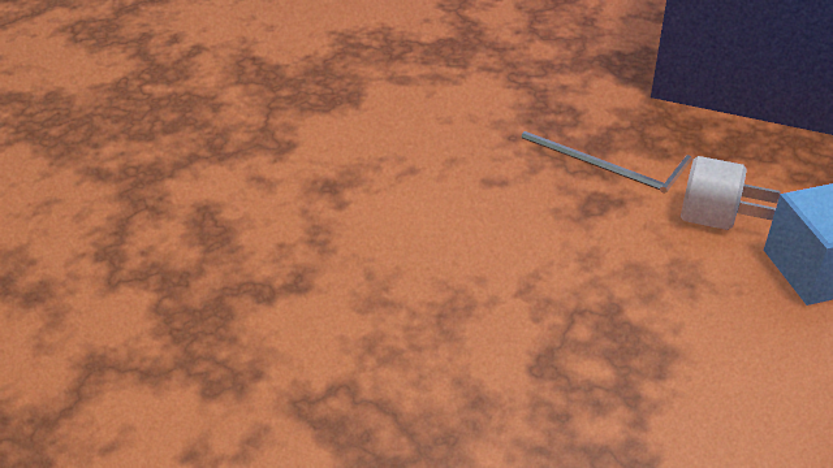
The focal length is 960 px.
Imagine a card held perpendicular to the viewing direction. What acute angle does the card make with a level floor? 48°
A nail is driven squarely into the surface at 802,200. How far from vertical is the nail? 1°
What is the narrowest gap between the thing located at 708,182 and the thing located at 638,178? 9 mm
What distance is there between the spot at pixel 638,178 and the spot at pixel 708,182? 47 mm
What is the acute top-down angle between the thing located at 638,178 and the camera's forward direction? 54°
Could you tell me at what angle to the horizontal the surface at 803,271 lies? 90°
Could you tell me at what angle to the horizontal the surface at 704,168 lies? 1°
